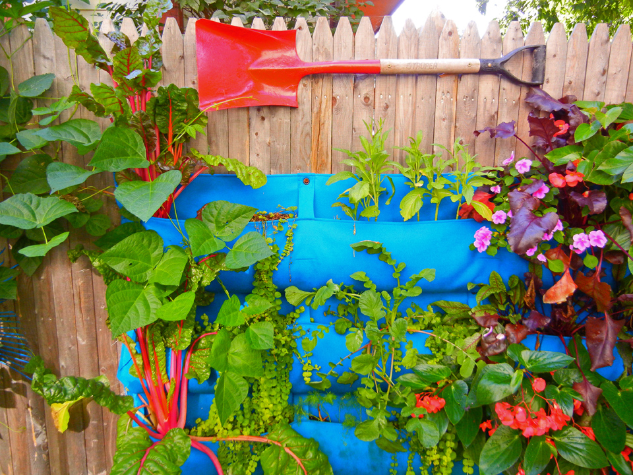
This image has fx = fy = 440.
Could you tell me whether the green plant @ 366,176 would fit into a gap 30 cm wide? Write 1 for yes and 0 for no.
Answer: 1
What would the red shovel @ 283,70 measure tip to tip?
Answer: 105 cm.
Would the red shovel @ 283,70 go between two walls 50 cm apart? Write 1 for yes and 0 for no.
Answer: 1
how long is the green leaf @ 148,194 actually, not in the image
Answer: 15 cm.
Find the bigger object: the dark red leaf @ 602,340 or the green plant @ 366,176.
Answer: The green plant.
